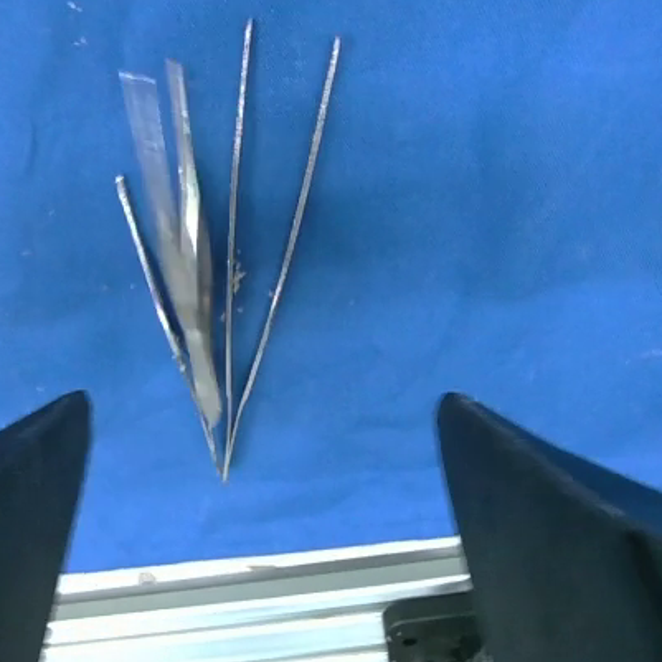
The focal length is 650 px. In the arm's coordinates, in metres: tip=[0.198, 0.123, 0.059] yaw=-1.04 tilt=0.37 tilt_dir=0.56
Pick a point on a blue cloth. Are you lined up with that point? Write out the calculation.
Blue cloth: pixel (543, 235)
Spot straight below the gripper: (266, 324)
Offset right in the image ≈ 0.073 m
Offset up in the image ≈ 0.028 m
Image right, in the arm's axes = (cos(yaw), sin(yaw)) = (cos(-1.04), sin(-1.04)) = (0.506, -0.862)
Image up, in the arm's axes = (-sin(yaw), cos(yaw)) = (0.862, 0.506)
Move = offset right × image right + offset up × image up = 0.073 × (0.506, -0.862) + 0.028 × (0.862, 0.506) = (0.061, -0.049) m
Target = tip + move = (0.198, 0.123) + (0.061, -0.049) = (0.259, 0.074) m
Distance to move = √(0.061² + (-0.049)²) = 0.078 m
Lined up (within 0.02 m)? 0.078 ≥ 0.02, so no
